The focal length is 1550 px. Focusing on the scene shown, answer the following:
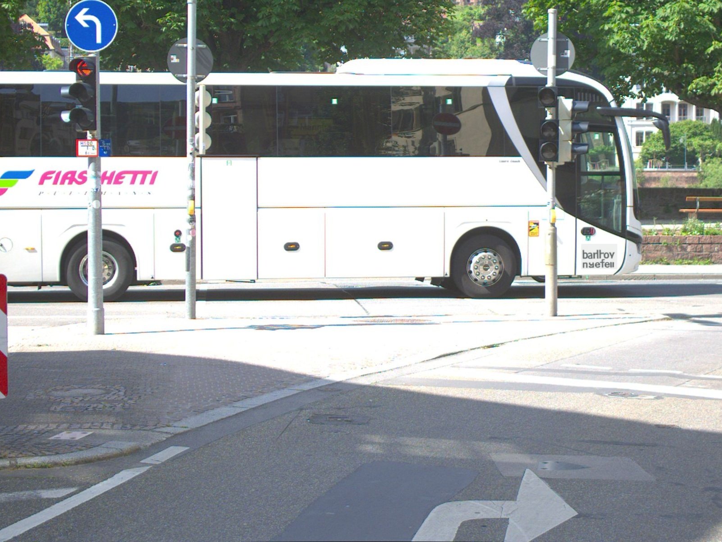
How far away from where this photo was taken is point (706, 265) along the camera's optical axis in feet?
112

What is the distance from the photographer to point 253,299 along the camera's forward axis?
2448 centimetres

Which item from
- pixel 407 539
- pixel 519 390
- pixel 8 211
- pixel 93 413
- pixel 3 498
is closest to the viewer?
pixel 407 539

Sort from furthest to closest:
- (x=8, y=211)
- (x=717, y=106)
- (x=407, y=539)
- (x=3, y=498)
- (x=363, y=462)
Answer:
(x=717, y=106)
(x=8, y=211)
(x=363, y=462)
(x=3, y=498)
(x=407, y=539)

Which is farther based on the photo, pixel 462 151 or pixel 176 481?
pixel 462 151

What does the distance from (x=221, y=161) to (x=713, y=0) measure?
20.4 metres

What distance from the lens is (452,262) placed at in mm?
24308

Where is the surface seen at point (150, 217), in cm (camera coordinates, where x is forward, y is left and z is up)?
(2377, 323, 82)

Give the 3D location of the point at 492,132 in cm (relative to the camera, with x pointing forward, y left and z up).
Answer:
(2441, -207, 217)

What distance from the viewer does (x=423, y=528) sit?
25.7 feet

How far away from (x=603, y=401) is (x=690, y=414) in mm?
839

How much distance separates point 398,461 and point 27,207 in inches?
581

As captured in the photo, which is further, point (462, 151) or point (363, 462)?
point (462, 151)

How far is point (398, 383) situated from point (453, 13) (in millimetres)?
23868

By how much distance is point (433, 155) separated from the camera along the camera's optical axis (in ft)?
80.2

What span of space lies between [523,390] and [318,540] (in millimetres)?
6518

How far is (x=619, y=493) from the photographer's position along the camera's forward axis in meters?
8.99

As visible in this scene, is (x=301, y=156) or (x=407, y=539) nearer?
(x=407, y=539)

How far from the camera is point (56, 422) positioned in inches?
443

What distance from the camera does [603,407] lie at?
12.7m

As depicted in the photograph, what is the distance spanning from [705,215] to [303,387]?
25.2 meters

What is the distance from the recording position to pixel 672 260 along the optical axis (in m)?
34.5

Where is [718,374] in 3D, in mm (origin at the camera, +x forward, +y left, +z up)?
(15376, -3555, -1017)
